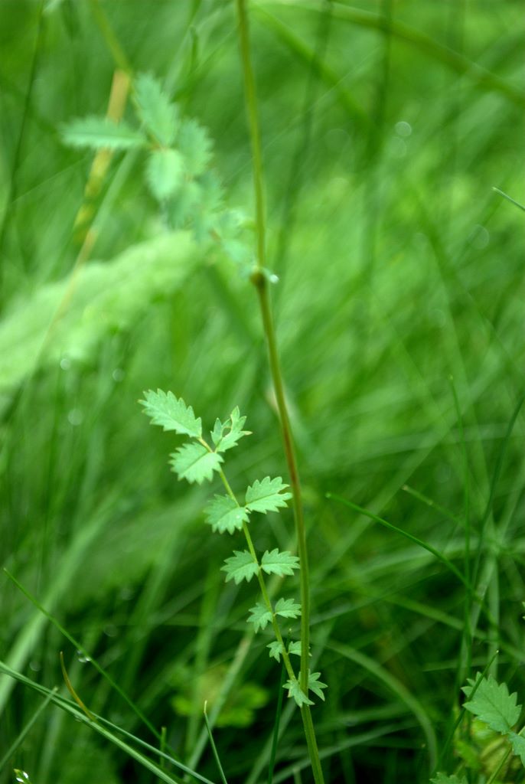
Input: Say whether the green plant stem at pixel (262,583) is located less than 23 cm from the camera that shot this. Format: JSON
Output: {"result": false}
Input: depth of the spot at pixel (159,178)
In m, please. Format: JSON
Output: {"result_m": 0.329}
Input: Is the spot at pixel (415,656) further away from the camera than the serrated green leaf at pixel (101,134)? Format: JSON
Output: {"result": true}
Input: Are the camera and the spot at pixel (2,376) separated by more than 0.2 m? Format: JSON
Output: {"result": true}
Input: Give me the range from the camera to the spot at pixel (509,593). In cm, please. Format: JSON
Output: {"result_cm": 46.1}
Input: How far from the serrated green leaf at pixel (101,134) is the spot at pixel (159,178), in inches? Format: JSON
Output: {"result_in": 1.4}
